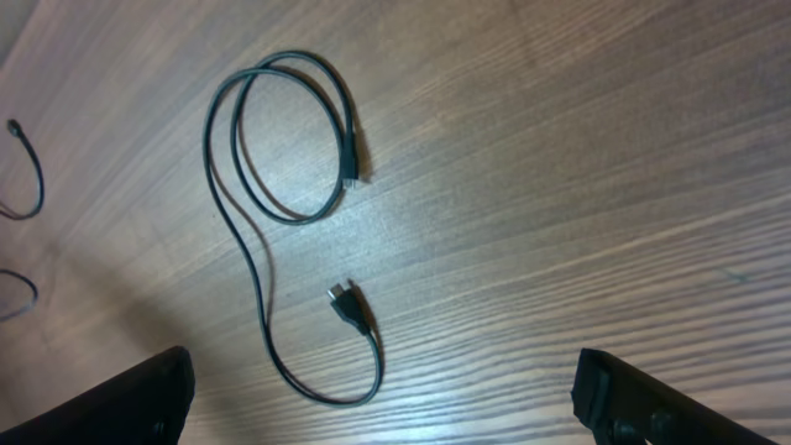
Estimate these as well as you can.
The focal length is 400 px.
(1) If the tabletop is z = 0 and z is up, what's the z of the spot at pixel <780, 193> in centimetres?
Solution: 0.0 centimeters
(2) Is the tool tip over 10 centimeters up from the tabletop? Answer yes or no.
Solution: yes
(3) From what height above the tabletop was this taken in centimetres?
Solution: 28.8 centimeters
